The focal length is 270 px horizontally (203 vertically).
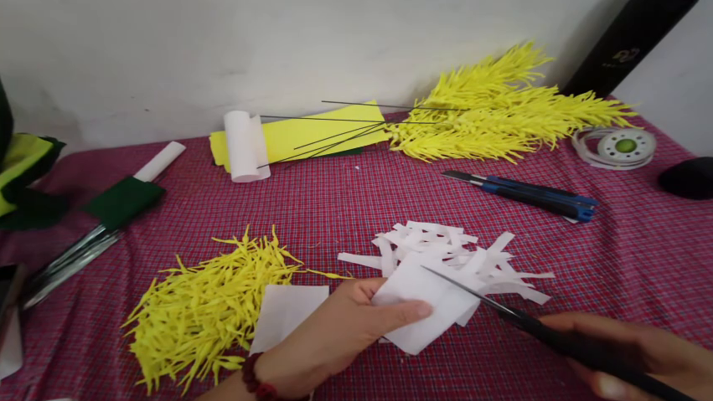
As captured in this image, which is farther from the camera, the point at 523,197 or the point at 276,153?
the point at 276,153

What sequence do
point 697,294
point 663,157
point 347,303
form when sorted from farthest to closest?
point 663,157, point 697,294, point 347,303

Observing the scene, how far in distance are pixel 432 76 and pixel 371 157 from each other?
199mm

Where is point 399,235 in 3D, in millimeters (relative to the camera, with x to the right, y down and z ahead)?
(52, 56, 313)

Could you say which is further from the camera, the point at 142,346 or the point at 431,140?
the point at 431,140

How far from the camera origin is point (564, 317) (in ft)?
0.658

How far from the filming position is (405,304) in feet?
0.669

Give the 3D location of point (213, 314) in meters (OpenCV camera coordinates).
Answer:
(-0.143, 0.152, 0.267)

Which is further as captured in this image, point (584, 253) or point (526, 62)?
point (526, 62)

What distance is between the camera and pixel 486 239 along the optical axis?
30.6 cm

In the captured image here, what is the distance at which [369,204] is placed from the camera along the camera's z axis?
359mm

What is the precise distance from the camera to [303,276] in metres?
0.307

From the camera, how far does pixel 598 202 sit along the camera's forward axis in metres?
0.314

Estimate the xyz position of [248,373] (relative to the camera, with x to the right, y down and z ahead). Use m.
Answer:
(-0.077, 0.164, 0.189)

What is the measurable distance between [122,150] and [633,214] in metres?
0.800

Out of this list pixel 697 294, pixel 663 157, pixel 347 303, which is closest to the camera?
pixel 347 303

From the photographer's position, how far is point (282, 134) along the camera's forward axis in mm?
424

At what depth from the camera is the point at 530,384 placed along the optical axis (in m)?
0.220

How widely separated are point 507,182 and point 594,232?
4.59 inches

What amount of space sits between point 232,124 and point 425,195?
334mm

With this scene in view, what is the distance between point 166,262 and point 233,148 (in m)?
0.228

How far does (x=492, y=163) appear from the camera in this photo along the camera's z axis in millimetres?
379

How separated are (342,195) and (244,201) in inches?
5.71
